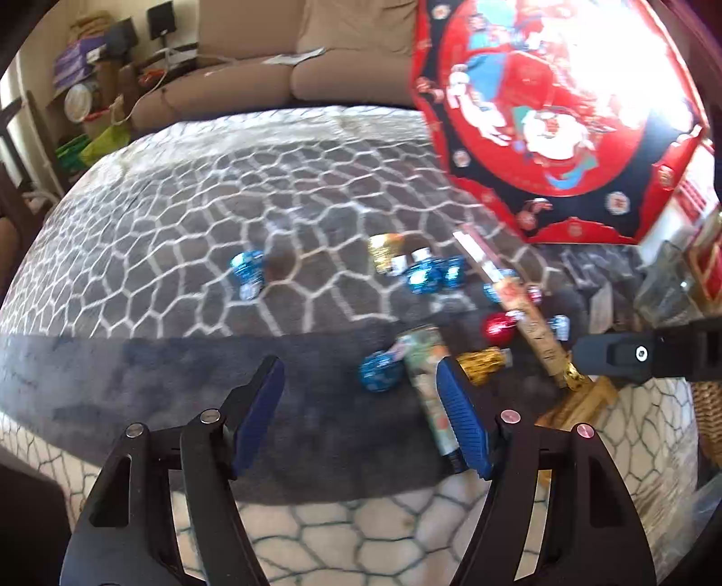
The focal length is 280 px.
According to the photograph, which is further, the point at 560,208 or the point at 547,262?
the point at 547,262

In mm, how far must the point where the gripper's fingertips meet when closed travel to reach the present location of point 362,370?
8

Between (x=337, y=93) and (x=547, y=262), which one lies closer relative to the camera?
(x=547, y=262)

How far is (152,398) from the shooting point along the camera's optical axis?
0.389ft

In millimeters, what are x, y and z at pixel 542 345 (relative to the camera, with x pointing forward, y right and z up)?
(137, 109, -33)

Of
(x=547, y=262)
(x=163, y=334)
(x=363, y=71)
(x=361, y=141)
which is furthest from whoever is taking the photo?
(x=363, y=71)

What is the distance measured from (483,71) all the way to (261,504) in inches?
12.34

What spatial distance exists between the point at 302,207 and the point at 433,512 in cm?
22.3

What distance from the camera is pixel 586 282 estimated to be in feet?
0.61

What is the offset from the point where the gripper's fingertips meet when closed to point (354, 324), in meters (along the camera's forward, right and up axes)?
(0.026, -0.003, 0.016)

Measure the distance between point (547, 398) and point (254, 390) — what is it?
158 millimetres

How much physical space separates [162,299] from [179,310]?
0.069 ft

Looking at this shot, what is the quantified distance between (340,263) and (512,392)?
0.14 meters

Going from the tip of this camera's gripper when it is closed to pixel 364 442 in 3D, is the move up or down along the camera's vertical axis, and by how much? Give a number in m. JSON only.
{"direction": "down", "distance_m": 0.038}

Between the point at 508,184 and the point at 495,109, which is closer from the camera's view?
the point at 495,109

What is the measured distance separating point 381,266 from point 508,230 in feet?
0.41

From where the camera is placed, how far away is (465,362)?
0.13 metres

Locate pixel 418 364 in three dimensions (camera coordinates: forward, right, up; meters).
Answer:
(0.135, 0.030, -0.038)

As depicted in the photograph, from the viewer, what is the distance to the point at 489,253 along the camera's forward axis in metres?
0.16

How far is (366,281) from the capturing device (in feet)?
0.57

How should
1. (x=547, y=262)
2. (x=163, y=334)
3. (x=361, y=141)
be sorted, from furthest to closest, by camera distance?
(x=361, y=141)
(x=547, y=262)
(x=163, y=334)

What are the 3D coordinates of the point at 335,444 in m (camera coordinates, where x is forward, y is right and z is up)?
(0.117, -0.011, -0.073)

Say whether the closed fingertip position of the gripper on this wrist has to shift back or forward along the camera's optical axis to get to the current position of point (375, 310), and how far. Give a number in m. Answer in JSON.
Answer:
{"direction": "forward", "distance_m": 0.032}

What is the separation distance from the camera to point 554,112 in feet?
0.41

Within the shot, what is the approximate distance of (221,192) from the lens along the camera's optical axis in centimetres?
22.6

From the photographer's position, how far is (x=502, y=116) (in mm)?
165

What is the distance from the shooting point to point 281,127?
0.31 m
